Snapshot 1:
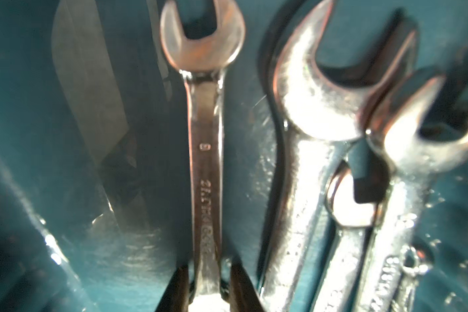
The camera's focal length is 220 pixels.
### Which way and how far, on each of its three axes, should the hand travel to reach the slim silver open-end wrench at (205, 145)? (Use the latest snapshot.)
left by 0.002 metres, up by 0.059 metres, back by 0.003 metres

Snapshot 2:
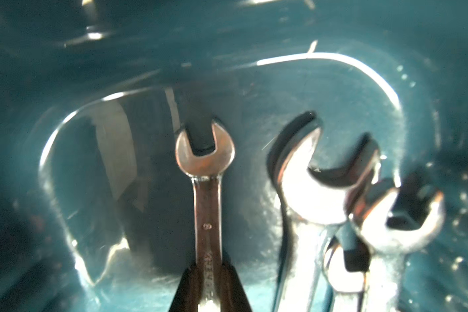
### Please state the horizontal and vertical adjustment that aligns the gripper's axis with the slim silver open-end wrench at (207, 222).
left by 0.001 metres, up by 0.028 metres

